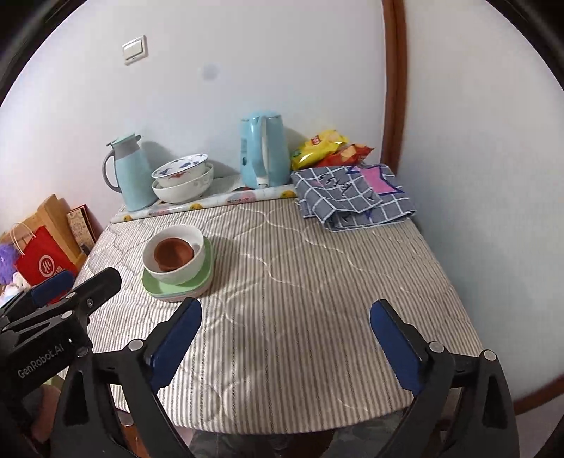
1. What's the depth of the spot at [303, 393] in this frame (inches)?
9.2 inches
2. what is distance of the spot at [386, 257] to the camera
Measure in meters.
0.395 meters
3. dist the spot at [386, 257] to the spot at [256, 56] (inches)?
25.1 inches
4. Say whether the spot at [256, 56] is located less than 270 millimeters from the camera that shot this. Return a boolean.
False
